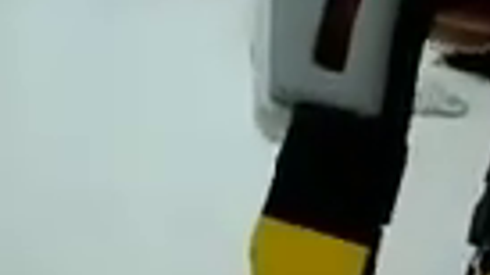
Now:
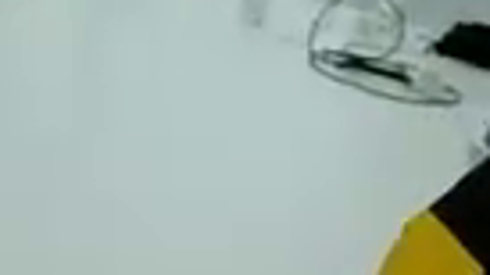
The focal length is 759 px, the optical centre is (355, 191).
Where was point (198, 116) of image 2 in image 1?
[188, 115]
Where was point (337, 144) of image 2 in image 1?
hidden
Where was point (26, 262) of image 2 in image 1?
out of view
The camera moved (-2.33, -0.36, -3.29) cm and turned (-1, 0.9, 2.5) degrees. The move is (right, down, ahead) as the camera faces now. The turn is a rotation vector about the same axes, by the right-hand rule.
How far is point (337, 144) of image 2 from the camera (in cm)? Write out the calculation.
Match in image 1: hidden, so can't triangulate
Estimated depth ≈ 90.7 cm
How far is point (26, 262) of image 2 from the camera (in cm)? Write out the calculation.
Match in image 1: out of view, so can't triangulate
Estimated depth ≈ 49.4 cm
